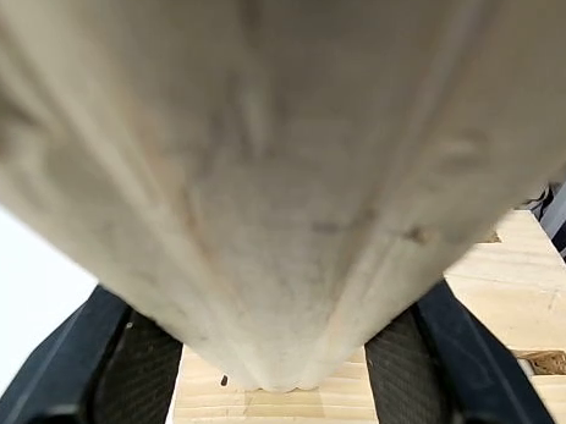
<question>From this vantage point, how far off is the spot at pixel [303, 368]?
A. 211 mm
B. 54 mm
C. 134 mm
D. 85 mm</question>
<answer>D</answer>
<question>depth from camera for the spot at pixel [279, 337]
A. 140 mm
B. 552 mm
C. 278 mm
D. 70 mm</question>
<answer>D</answer>
<question>I want to know how far the spot at pixel [89, 87] is from the camera.
A. 21 mm
B. 60 mm
C. 12 mm
D. 35 mm</question>
<answer>D</answer>
<question>Check: the spot at pixel [36, 315] nearer than 600 mm to camera?
A. No
B. Yes</question>
<answer>B</answer>
<question>which one closer to camera, the spot at pixel [97, 312] or the spot at pixel [417, 12]?
A. the spot at pixel [97, 312]
B. the spot at pixel [417, 12]</question>
<answer>B</answer>
<question>From the camera's point of view, is the spot at pixel [512, 308] more than 270 mm away?
A. No
B. Yes</question>
<answer>A</answer>
